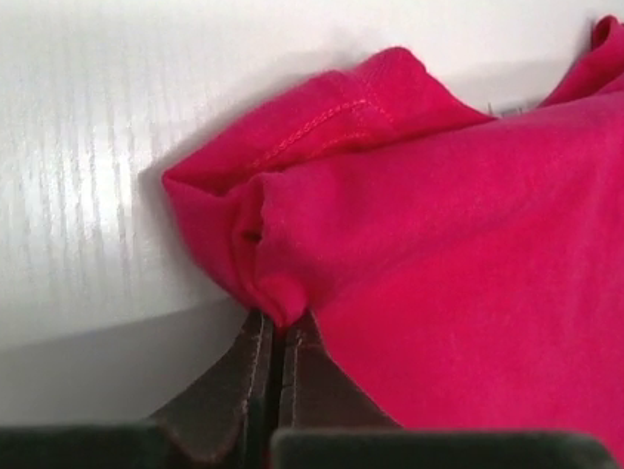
pixel 96,231 camera distance (inches) ... 4.7
pixel 292,125 depth value (inches) ... 5.4
pixel 623,394 distance from pixel 358,105 (inches) ... 7.0
deeper object, pixel 67,293 vs pixel 358,105 ... pixel 358,105
